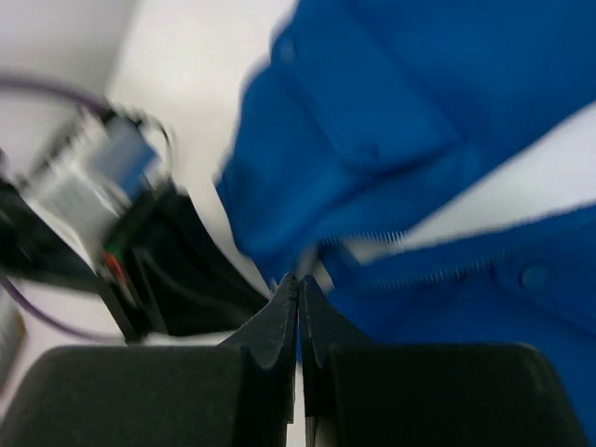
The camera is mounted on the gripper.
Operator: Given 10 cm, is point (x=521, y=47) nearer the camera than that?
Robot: No.
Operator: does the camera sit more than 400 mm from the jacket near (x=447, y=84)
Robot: No.
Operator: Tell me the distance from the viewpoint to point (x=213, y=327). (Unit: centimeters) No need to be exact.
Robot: 26 cm.
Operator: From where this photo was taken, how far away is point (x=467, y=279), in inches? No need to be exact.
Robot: 8 in.
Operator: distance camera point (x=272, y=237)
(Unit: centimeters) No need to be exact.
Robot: 25 cm.
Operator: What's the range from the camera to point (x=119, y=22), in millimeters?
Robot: 611 mm.
